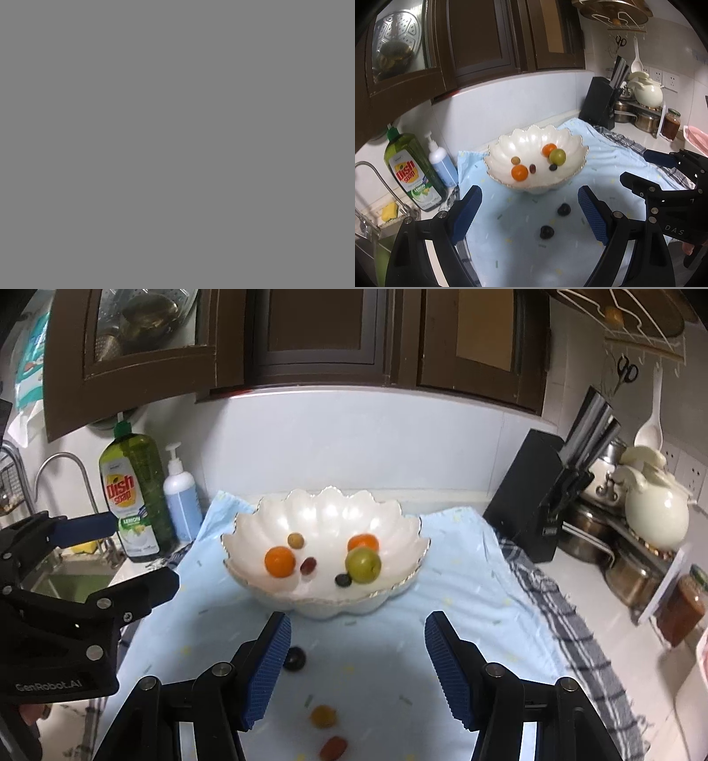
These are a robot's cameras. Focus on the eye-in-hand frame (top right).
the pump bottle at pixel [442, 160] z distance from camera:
31.0 centimeters
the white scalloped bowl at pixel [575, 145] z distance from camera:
39.2 centimeters
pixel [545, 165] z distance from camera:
39.5 centimeters
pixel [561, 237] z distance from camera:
22.2 centimeters
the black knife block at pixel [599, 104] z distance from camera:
49.1 centimeters
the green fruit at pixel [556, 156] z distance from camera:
36.6 centimeters
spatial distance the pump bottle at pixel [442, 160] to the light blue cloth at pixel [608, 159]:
49.5 centimeters
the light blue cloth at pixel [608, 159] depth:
38.2 centimeters
